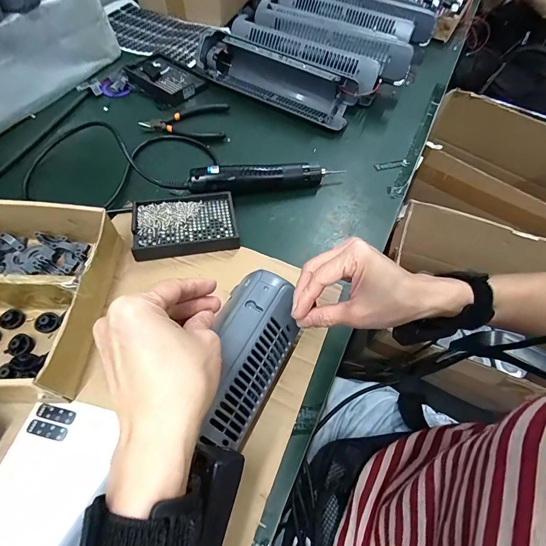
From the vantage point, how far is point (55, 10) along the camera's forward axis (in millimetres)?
536

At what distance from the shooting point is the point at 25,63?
0.532 m

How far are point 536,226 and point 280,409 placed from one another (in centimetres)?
84.8

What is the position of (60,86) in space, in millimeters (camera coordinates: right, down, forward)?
(-383, -335, 586)

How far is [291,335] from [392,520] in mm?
195

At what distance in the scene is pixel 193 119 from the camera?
0.577 meters

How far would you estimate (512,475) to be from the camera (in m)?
0.186

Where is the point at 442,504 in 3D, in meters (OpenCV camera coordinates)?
(0.134, 0.183, 0.258)

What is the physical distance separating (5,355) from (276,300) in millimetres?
295

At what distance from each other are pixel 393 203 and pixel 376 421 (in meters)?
0.333

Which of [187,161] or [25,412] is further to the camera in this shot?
[187,161]

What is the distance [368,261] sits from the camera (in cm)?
27.1

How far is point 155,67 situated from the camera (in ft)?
2.021

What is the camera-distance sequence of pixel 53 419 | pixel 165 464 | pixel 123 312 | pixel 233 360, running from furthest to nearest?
pixel 53 419 > pixel 233 360 > pixel 123 312 > pixel 165 464

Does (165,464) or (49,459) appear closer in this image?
(165,464)

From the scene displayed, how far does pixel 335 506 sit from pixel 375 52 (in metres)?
0.711

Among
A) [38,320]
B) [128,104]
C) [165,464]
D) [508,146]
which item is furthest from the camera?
[508,146]

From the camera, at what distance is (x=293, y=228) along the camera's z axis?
474 mm

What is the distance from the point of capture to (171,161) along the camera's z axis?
52.0 centimetres

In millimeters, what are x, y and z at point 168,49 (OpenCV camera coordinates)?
(-216, -465, 676)

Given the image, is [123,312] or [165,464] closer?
[165,464]

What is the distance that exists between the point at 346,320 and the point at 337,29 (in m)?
0.555

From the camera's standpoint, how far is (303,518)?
1.189 feet
